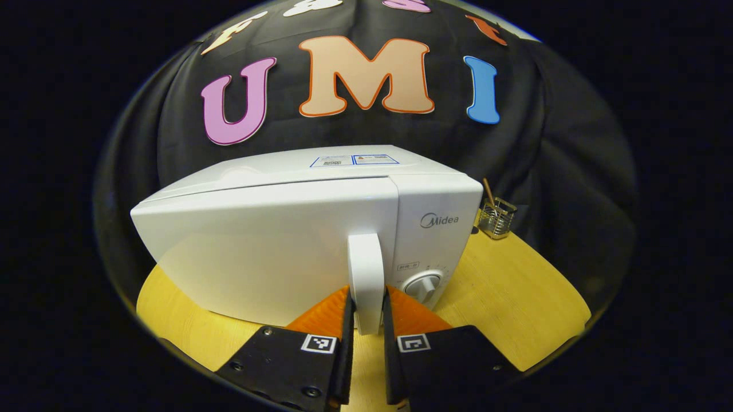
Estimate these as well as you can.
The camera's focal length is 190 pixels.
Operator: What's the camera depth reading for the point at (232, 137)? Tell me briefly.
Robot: 39.8 cm from the camera.
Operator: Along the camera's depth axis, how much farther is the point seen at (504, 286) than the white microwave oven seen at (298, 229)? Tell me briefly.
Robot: The point seen at (504, 286) is 15.4 cm farther back.
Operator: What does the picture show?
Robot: A fisheye view of a gripper at the handle of a white microwave, in front of a dark cloth with colorful letters.
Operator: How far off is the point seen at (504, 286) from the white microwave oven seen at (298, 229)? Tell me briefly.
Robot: Roughly 40.5 cm in a straight line.
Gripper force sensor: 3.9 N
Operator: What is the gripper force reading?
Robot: 3.9 N
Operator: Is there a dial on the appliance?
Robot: Yes, there is a round dial on its front.
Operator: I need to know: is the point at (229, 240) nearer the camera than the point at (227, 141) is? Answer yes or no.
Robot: Yes.
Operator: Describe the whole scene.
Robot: A white Midea microwave sits on a yellow wooden surface, with a gripper with orange fingertips at its door handle. Behind it hangs a dark cloth decorated with colorful letters, and a small metal mesh container stands to the right.
